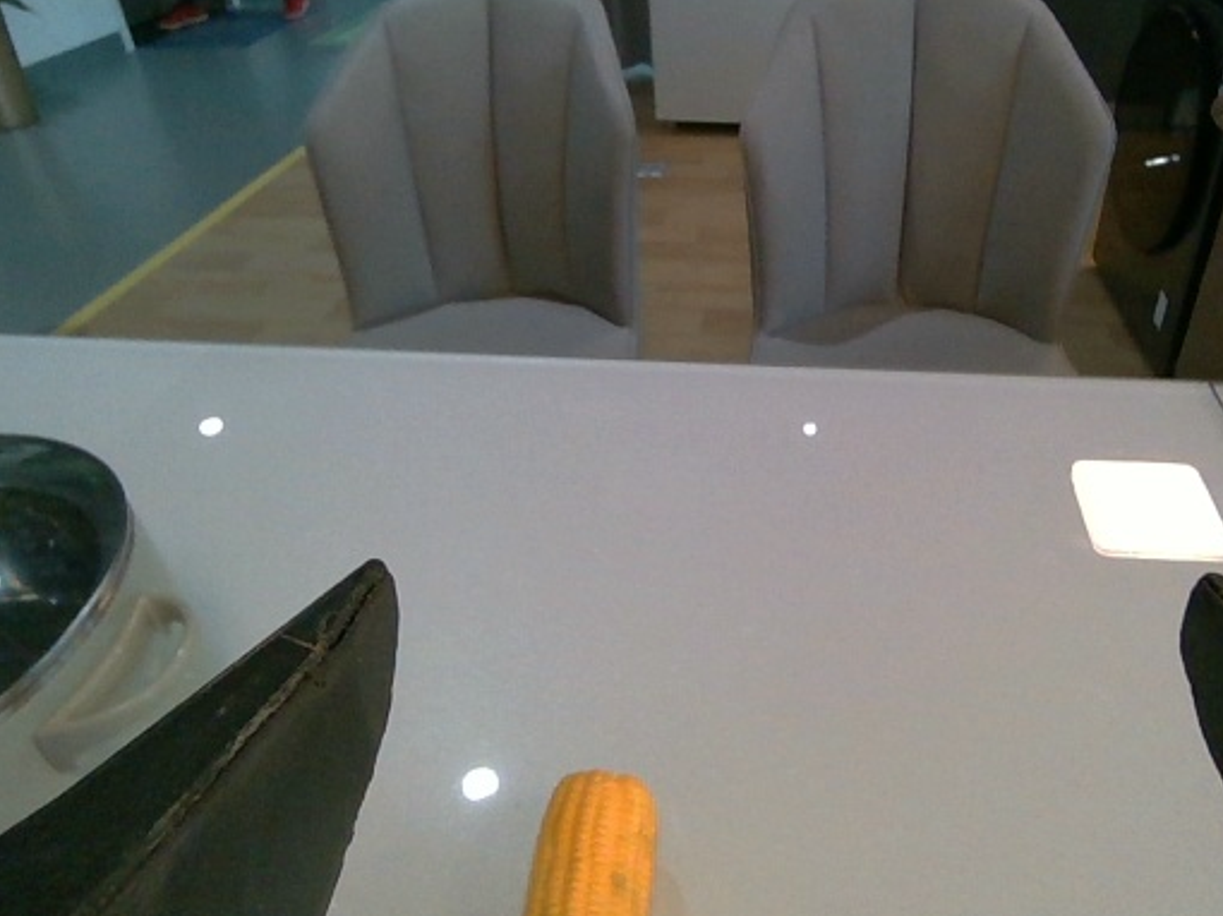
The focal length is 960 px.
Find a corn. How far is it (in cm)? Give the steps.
Pixel: (595, 854)
Edge pixels: (535, 858), (654, 871)
Apparent span = √((654 − 535)² + (871 − 858)²) = 120 px
Real span ≈ 4.9 cm
Distance = focal length × real span / apparent span = 960 × 4.9 / 120 = 39.2 cm
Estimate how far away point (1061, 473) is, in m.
0.694
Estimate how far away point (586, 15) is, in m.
1.162
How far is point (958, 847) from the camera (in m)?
0.444
